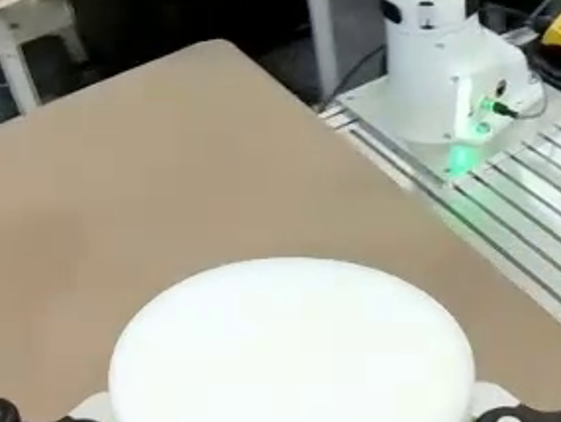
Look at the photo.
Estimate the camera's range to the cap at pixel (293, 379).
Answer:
about 10.0 centimeters
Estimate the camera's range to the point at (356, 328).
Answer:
about 10.7 centimeters
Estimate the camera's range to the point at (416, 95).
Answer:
about 82.5 centimeters
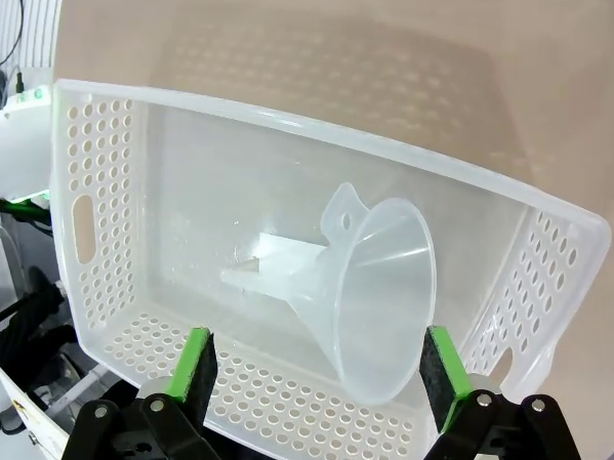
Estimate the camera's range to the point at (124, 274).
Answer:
about 28.8 centimeters
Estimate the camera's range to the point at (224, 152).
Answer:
about 23.7 centimeters
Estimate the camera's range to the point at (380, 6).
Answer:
about 17.2 centimeters
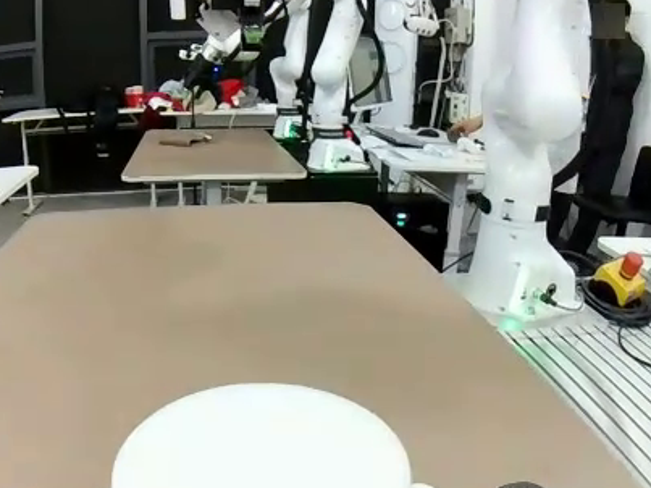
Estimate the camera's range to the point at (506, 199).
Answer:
about 87.3 centimeters
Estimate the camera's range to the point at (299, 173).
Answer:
about 185.9 centimeters
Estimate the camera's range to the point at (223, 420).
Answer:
about 10.5 centimeters
